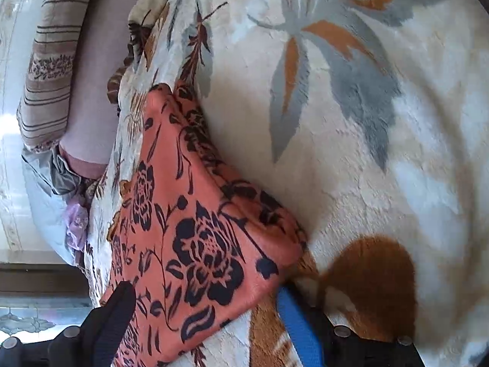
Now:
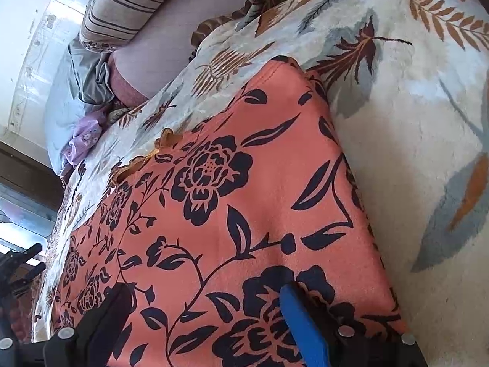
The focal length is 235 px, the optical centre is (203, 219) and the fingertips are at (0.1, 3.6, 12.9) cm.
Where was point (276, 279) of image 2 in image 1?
[188, 228]
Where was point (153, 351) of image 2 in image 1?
[161, 329]
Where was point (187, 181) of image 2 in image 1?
[136, 207]
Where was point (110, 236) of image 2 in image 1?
[122, 279]
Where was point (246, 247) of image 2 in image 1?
[164, 222]
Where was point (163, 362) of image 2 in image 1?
[167, 331]
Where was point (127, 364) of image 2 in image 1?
[158, 353]
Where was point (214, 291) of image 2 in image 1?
[166, 263]
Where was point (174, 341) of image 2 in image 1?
[168, 313]
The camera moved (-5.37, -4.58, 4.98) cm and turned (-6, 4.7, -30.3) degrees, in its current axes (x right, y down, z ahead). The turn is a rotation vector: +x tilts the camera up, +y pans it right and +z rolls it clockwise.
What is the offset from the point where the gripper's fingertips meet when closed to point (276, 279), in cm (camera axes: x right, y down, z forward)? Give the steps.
Match in image 1: (188, 228)
Lens distortion: small
Without the rotation = (188, 228) rotated by (6, -4.7, 30.3) degrees = (173, 191)
Parallax in x = 173 - 276 = -103 px
Pixels from centre = 173 - 203 = -30 px
Depth = (focal length * move right - pixels from centre * move ahead) / parallax = (235 * (-5.37) - (-30) * 4.98) / (-103) = (-1261.95 - (-149.4)) / (-103) = -1112.55 / (-103) = 10.8 cm
Right of the camera: about 3.6 cm
Down from the camera: about 2.9 cm
From the fingertips = (right, down, depth) - fingertips = (3.6, 2.9, 10.8) - (0.1, 3.6, 12.9) = (3.5, -0.7, -2.1) cm
Would the fingertips close on that exact spot? maybe
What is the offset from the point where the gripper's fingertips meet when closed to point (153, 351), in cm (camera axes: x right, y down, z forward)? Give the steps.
Match in image 1: (161, 329)
Lens distortion: too large to triangulate
Depth by eye: about 13.3 cm
Right of the camera: about -3.2 cm
Down from the camera: about 8.6 cm
From the fingertips = (right, down, depth) - fingertips = (-3.2, 8.6, 13.3) - (0.1, 3.6, 12.9) = (-3.3, 5.0, 0.4) cm
Would the fingertips close on that exact spot? no
